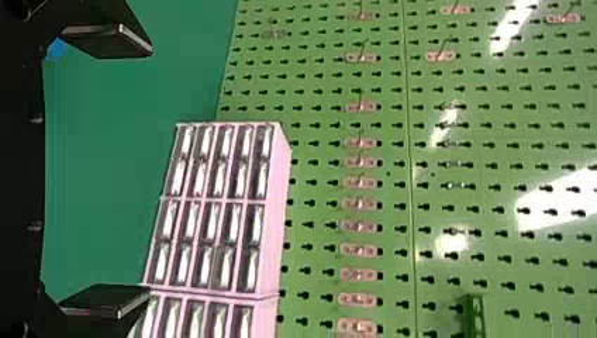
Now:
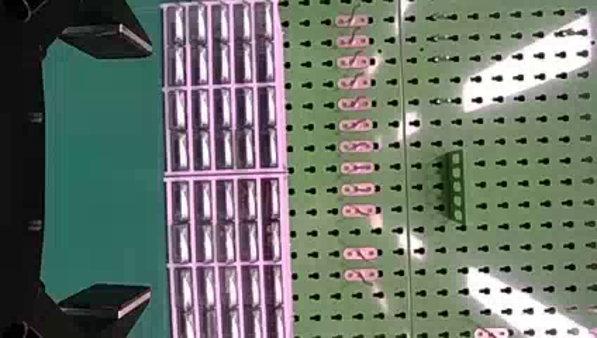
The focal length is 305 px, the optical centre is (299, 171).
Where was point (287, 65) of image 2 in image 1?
[293, 180]
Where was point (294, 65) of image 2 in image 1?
[300, 181]
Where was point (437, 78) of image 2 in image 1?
[451, 205]
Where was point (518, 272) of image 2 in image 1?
out of view
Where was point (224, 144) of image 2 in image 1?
[203, 260]
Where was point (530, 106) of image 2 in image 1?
[571, 246]
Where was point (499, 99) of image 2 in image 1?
[530, 235]
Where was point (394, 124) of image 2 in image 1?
[402, 253]
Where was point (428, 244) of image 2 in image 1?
out of view
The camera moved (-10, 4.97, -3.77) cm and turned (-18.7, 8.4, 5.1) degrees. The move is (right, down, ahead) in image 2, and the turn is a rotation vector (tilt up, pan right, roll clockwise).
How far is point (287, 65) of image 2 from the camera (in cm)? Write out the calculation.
Same point in image 1: (293, 180)
Lens distortion: small
With the camera's turn undone = (293, 180) rotated by (18.7, -8.4, -5.1) degrees = (242, 80)
Disparity in x = 242 - 287 = -45 px
Pixels from centre = 242 - 299 = -57 px
Depth = (focal length * move right - pixels from centre * move ahead) / disparity = (305 * (-10) - (-57) * (-3.77)) / (-45) = (-3050 - 214.89) / (-45) = -3264.89 / (-45) = 72.6 cm
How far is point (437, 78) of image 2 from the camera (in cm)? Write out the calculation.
Same point in image 1: (451, 205)
Lens distortion: small
With the camera's turn undone = (451, 205) rotated by (18.7, -8.4, -5.1) degrees = (399, 94)
Disparity in x = 399 - 437 = -38 px
Pixels from centre = 399 - 299 = 100 px
Depth = (focal length * move right - pixels from centre * move ahead) / disparity = (305 * (-10) - 100 * (-3.77)) / (-38) = (-3050 - (-377)) / (-38) = -2673 / (-38) = 70.3 cm
